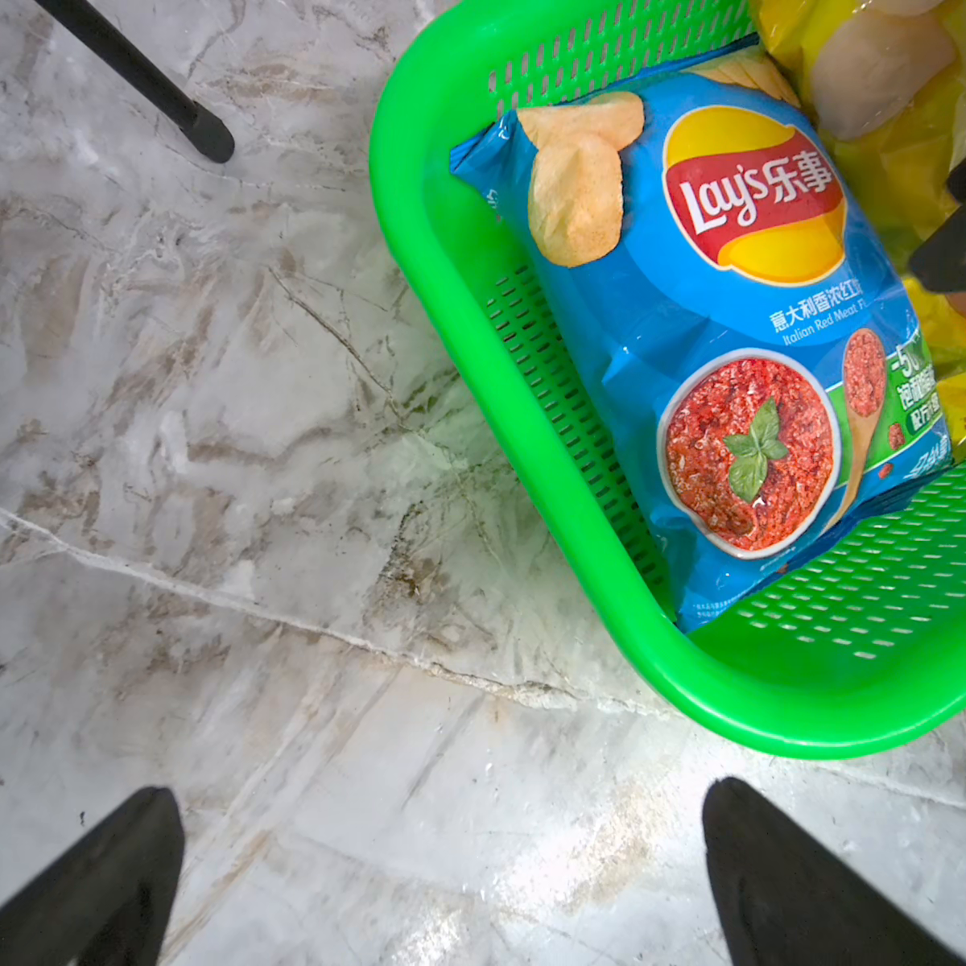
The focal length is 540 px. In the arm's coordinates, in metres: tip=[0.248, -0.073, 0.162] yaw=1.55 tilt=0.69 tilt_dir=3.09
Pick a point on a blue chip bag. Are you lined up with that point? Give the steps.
Blue chip bag: pixel (731, 307)
Where the gripper would land, going straight down: (435, 699)
Error right in the picture: about 0.103 m
Error up in the picture: about 0.130 m
Picture right, in the arm's axes = (cos(yaw), sin(yaw)) = (cos(1.55), sin(1.55)) = (0.021, 1.000)
Picture up, in the arm's axes = (-sin(yaw), cos(yaw)) = (-1.000, 0.021)
Move = error right * picture right + error up * picture up = 0.103 * (0.021, 1.000) + 0.130 * (-1.000, 0.021) = (-0.128, 0.106) m
New position = tip + move = (0.248, -0.073) + (-0.128, 0.106) = (0.120, 0.033) m
Distance to move = sqrt((-0.128)^2 + 0.106^2) = 0.166 m
Lined up (within 0.02 m)? 0.166 >= 0.02, so no
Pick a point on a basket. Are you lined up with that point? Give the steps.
Basket: pixel (844, 662)
Where the gripper would land, going straight down: (435, 699)
Error right in the picture: about 0.133 m
Error up in the picture: about 0.018 m
Picture right, in the arm's axes = (cos(yaw), sin(yaw)) = (cos(1.55), sin(1.55)) = (0.021, 1.000)
Picture up, in the arm's axes = (-sin(yaw), cos(yaw)) = (-1.000, 0.021)
Move = error right * picture right + error up * picture up = 0.133 * (0.021, 1.000) + 0.018 * (-1.000, 0.021) = (-0.015, 0.133) m
New position = tip + move = (0.248, -0.073) + (-0.015, 0.133) = (0.233, 0.060) m
Distance to move = sqrt((-0.015)^2 + 0.133^2) = 0.134 m
Lined up (within 0.02 m)? 0.134 >= 0.02, so no
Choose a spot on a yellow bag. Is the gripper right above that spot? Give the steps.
Yellow bag: pixel (908, 72)
Where the gripper would land, going straight down: (435, 699)
Error right in the picture: about 0.176 m
Error up in the picture: about 0.216 m
Picture right, in the arm's axes = (cos(yaw), sin(yaw)) = (cos(1.55), sin(1.55)) = (0.021, 1.000)
Picture up, in the arm's axes = (-sin(yaw), cos(yaw)) = (-1.000, 0.021)
Move = error right * picture right + error up * picture up = 0.176 * (0.021, 1.000) + 0.216 * (-1.000, 0.021) = (-0.212, 0.181) m
New position = tip + move = (0.248, -0.073) + (-0.212, 0.181) = (0.036, 0.108) m
Distance to move = sqrt((-0.212)^2 + 0.181^2) = 0.279 m
Lined up (within 0.02 m)? 0.279 >= 0.02, so no
